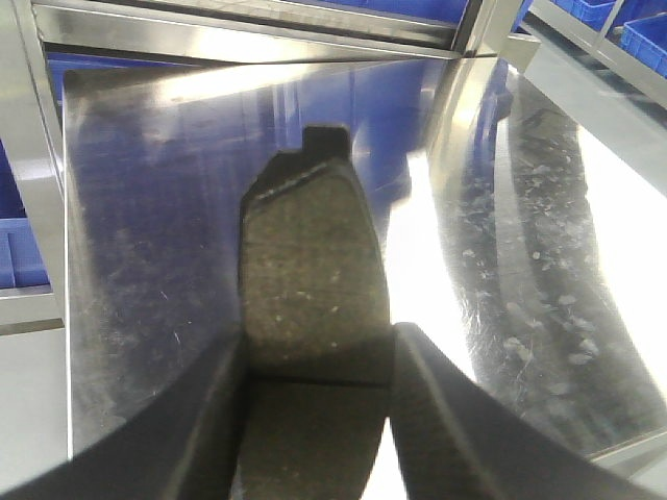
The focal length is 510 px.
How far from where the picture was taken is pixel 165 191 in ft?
1.515

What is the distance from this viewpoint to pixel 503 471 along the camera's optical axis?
0.066 m

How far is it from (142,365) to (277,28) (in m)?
0.479

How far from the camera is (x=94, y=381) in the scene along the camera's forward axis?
1.072ft

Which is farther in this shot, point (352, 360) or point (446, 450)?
point (352, 360)

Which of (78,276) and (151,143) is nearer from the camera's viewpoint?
(78,276)

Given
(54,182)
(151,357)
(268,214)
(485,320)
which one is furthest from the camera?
(54,182)

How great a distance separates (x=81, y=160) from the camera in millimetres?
474

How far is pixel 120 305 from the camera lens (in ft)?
1.212

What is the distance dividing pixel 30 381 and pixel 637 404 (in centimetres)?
109.4

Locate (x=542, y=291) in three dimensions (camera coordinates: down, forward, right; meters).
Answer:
(0.053, 0.439, 0.189)

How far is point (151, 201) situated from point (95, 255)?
7.3 cm

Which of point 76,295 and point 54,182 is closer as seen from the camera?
point 76,295

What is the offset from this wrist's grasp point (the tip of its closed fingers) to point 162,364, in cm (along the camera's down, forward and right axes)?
(6.0, 22.1, -10.4)

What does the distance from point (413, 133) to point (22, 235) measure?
0.613 metres

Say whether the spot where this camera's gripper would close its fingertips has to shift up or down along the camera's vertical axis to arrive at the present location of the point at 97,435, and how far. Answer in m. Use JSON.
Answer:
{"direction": "down", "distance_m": 0.092}

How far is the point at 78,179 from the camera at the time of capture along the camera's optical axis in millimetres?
456

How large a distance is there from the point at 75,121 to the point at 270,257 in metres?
0.484

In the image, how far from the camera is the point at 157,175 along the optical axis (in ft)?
1.561

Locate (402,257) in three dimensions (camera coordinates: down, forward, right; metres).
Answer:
(0.026, 0.445, 0.072)

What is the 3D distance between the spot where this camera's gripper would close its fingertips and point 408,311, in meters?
0.292

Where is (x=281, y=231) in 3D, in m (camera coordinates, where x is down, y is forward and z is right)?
(0.001, 0.105, -0.008)

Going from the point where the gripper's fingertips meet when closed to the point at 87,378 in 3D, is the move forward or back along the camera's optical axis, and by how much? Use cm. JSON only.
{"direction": "forward", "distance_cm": 20.7}

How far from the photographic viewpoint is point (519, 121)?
0.649 metres

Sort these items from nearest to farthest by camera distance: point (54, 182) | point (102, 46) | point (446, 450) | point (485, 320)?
point (446, 450), point (485, 320), point (102, 46), point (54, 182)

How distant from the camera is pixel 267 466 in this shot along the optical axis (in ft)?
0.382
